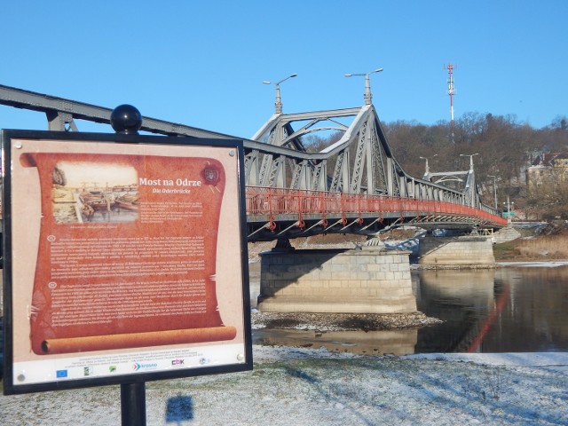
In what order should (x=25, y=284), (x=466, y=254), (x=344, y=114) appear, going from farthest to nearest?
(x=466, y=254) > (x=344, y=114) > (x=25, y=284)

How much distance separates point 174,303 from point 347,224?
25.1m

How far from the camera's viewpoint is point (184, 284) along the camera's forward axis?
13.5 feet

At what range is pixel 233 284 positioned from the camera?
4281mm

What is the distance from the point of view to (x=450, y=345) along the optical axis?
2366 cm

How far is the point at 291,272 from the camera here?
32562 mm

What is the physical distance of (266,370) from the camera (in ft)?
37.8

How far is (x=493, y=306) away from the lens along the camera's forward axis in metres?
34.4

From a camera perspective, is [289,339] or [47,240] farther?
[289,339]

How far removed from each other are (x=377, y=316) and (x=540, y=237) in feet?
164

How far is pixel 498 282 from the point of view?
47625 mm

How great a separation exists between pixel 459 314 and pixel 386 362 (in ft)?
66.3

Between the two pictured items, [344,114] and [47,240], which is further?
[344,114]

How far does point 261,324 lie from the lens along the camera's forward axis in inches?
1141

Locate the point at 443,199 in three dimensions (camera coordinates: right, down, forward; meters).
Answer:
(19.11, -1.65, 74.19)

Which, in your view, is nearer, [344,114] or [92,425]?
[92,425]

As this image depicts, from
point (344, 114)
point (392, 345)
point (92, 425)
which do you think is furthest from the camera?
point (344, 114)

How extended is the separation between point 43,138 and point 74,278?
0.91m

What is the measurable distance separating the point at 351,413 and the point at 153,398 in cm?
303

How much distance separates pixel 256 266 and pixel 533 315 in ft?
116

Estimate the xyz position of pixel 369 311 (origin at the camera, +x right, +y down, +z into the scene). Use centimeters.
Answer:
(415, 479, 2997)

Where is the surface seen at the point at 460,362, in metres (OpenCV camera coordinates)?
(3.94, 3.35, 13.85)

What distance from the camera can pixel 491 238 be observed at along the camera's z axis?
72.9m
